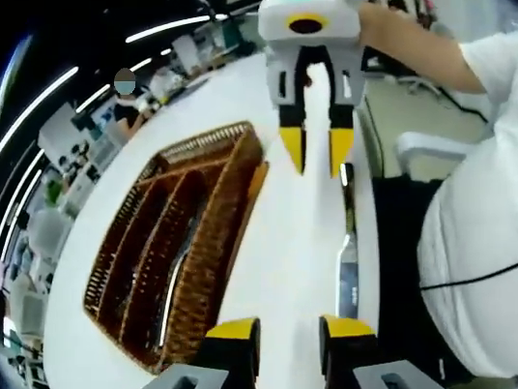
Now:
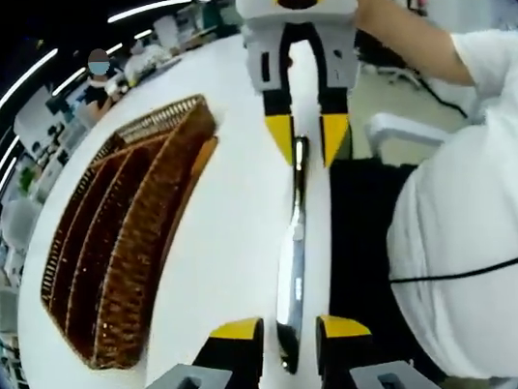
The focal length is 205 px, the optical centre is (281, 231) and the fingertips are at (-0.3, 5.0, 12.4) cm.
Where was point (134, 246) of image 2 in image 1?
[201, 262]
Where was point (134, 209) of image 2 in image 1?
[202, 228]
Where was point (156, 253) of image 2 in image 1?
[220, 268]
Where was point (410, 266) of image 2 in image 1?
[436, 274]
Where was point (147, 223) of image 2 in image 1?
[212, 241]
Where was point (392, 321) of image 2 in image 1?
[423, 326]
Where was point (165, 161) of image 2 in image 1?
[225, 184]
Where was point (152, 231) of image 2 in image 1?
[217, 249]
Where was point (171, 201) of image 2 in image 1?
[231, 221]
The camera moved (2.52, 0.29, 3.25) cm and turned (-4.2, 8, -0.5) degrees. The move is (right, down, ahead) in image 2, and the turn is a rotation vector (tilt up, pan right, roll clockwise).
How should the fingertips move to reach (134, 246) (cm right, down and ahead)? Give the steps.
In image 1: (201, 262)
Lens distortion: too large to triangulate
Depth ≈ 14.3 cm
Right of the camera ≈ -12.6 cm
Down from the camera ≈ 1.2 cm
From the fingertips = (right, down, depth) - fingertips = (-12.6, 1.2, 14.3) - (-0.3, 5.0, 12.4) = (-12.3, -3.8, 1.9) cm
Between the fingers? no
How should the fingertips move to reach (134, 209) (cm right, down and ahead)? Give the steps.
In image 1: (202, 228)
Lens distortion: too large to triangulate
Depth ≈ 14.3 cm
Right of the camera ≈ -12.7 cm
Down from the camera ≈ -1.9 cm
From the fingertips = (right, down, depth) - fingertips = (-12.7, -1.9, 14.3) - (-0.3, 5.0, 12.4) = (-12.4, -6.9, 1.9) cm
Between the fingers? no
